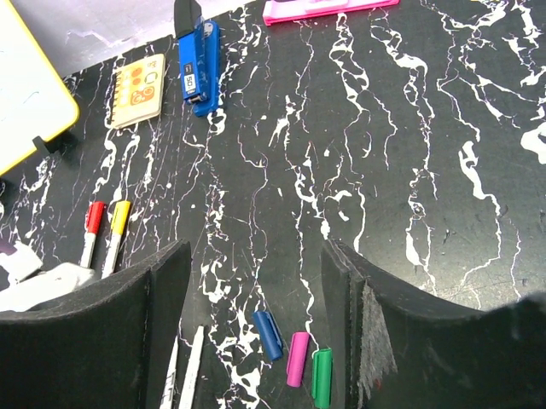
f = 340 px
**Question:** Sliding the red cap at (92, 228) straight sideways out of the frame, which way is the longer trip, right or left?
Options: right | left
**Answer:** right

**Question:** When the red cap at (92, 228) is dragged toward the photo's centre, which side of it trails, right or left?
Options: left | right
**Answer:** left

**Question:** Does a leftward nudge carry the yellow cap at (116, 223) away from the centre or toward the centre of the image?
Options: toward the centre | away from the centre
**Answer:** away from the centre

